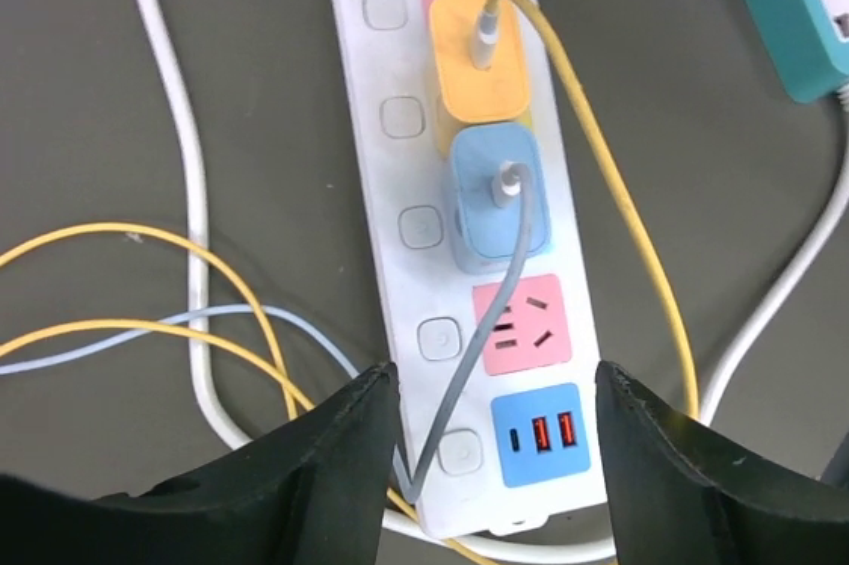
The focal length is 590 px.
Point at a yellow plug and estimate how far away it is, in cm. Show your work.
Position in the image: (475, 95)
Opposite edges: (431, 75), (524, 62)
Apparent span = √((524 - 431)² + (75 - 62)²) = 94 px
True span ≈ 2.9 cm
Depth = focal length · true span / apparent span = 590 · 2.9 / 94 = 18.2 cm
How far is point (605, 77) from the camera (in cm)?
26.0
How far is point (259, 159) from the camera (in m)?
0.237
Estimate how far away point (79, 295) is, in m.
0.225
